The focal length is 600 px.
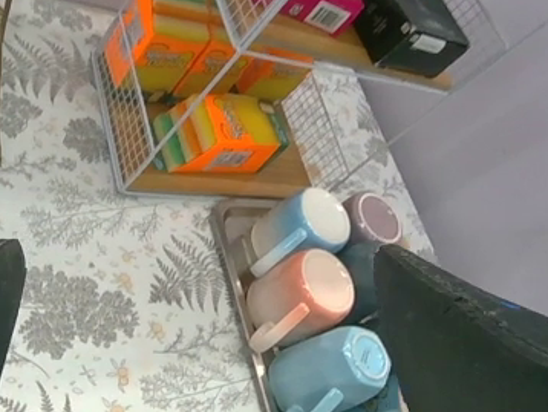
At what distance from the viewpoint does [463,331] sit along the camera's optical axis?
104 mm

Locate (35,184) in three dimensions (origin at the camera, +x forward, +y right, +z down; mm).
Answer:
(590, -243, -22)

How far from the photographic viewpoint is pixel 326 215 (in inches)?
27.69

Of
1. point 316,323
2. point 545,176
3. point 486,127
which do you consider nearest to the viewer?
point 316,323

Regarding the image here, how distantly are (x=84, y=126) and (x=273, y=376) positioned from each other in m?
0.345

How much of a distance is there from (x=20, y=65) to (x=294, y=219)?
14.06 inches

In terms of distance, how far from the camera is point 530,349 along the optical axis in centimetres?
8.7

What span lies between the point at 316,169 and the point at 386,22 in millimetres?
330

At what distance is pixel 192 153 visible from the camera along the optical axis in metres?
0.680

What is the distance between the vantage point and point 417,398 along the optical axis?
0.412 ft

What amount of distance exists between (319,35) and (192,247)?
0.887ft

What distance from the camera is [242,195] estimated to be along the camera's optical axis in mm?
758

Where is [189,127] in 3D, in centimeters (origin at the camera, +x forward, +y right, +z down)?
(68.4, -9.8, -9.0)

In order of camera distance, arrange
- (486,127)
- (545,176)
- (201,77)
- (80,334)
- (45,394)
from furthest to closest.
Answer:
(486,127) → (545,176) → (201,77) → (80,334) → (45,394)

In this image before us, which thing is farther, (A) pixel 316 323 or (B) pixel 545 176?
(B) pixel 545 176

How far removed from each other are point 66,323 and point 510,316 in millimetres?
506

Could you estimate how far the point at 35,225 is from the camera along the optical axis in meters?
0.569

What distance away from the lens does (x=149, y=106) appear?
0.714 m

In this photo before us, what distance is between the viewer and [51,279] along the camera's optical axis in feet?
1.815

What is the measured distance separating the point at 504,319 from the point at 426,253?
0.885 metres

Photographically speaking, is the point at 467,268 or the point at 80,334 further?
the point at 467,268

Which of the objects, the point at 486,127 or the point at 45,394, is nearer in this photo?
the point at 45,394

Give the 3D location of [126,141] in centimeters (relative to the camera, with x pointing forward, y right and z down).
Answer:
(67.8, -17.1, -7.4)
